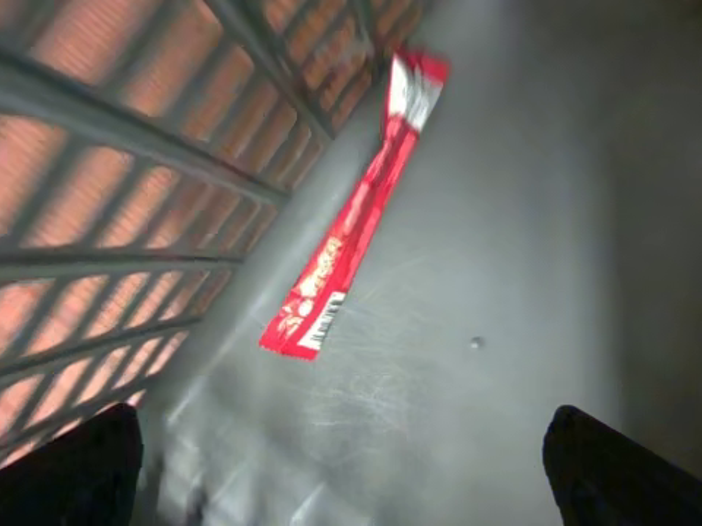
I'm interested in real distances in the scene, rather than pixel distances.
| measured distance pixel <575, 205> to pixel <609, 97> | 5cm. |
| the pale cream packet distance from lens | Not visible. |
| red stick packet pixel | <348, 221> |
